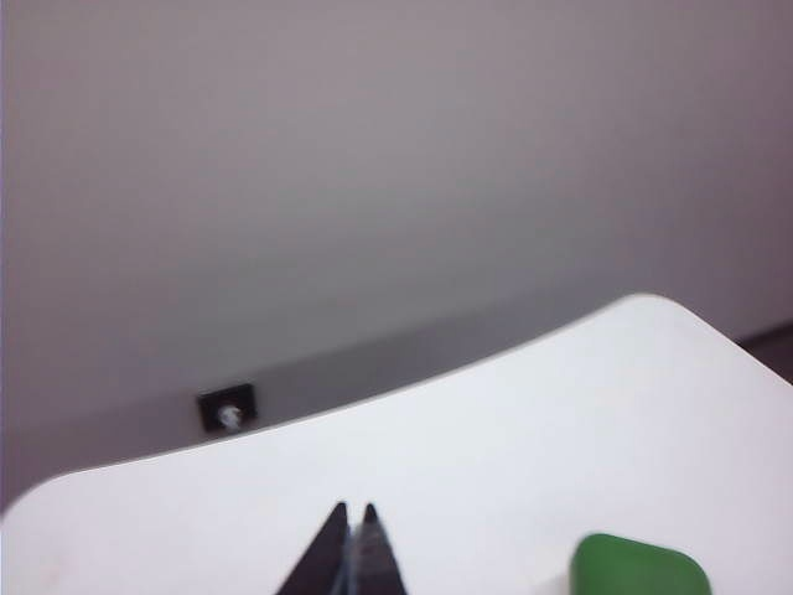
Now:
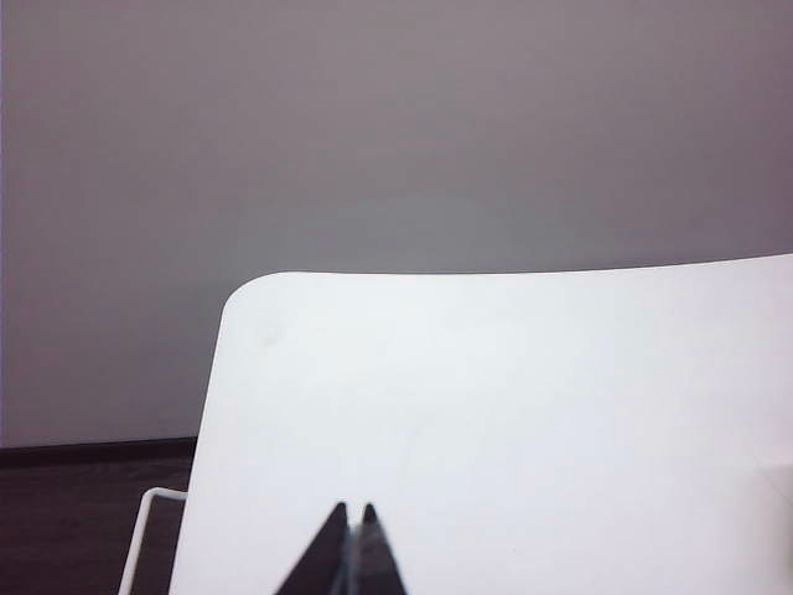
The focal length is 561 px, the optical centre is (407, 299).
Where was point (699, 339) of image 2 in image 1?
[469, 456]
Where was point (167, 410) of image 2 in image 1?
out of view
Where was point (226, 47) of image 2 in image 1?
out of view
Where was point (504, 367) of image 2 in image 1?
[304, 541]
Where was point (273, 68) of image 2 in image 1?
[9, 213]
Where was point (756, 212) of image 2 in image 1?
[514, 265]
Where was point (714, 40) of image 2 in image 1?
[451, 138]
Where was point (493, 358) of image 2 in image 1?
[293, 534]
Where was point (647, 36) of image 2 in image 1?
[394, 141]
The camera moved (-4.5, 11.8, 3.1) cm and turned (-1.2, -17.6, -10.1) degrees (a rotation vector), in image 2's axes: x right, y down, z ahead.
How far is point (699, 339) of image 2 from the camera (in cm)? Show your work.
Match in image 1: (469, 456)
Lens distortion: small
Without the rotation = (469, 456) rotated by (1.2, 17.6, 10.1) degrees = (623, 480)
Shift in y = 480 - 339 = 141 px
Pixels from centre = 480 - 299 = 181 px
Depth = (focal length · move down - pixels from centre · move ahead) / shift = (561 · 11.8 - 181 · 3.1) / 141 = (6619.8 - 561.1) / 141 = 6058.7 / 141 = 43.0 cm
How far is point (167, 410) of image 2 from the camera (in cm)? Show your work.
Match in image 1: out of view, so can't triangulate
Estimated depth ≈ 110.0 cm
